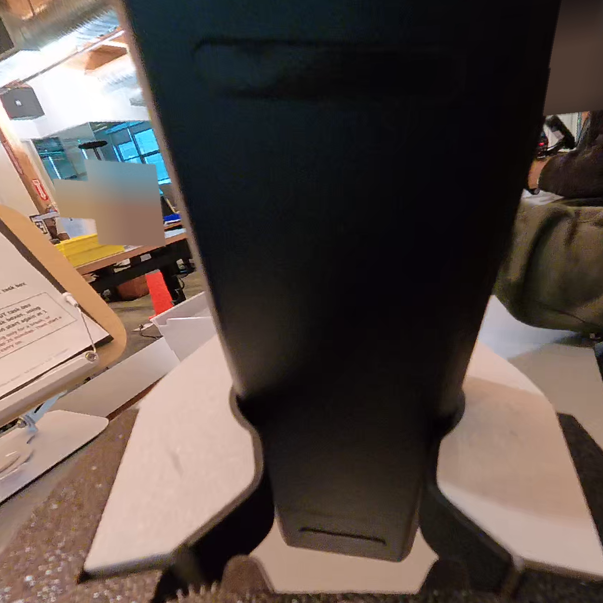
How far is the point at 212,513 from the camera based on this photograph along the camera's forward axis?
0.064 meters

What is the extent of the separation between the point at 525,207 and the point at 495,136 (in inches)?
17.66

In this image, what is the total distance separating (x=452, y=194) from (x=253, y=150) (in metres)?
0.028

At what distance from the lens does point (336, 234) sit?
6.1 centimetres

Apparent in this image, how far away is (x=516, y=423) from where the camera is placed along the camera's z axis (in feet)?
0.252

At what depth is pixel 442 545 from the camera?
0.064 metres

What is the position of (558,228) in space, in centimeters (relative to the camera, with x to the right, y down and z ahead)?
(27.0, -7.2, 38.8)

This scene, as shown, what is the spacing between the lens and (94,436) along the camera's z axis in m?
0.508

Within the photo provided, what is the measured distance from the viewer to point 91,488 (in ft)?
0.236

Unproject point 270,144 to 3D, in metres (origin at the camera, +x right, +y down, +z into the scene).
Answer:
(-0.003, -0.020, 0.057)

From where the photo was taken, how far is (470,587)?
0.190ft

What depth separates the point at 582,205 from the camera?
80.6cm

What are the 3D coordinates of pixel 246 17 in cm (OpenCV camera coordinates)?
(-0.5, -3.1, 5.0)

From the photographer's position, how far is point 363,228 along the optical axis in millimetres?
60
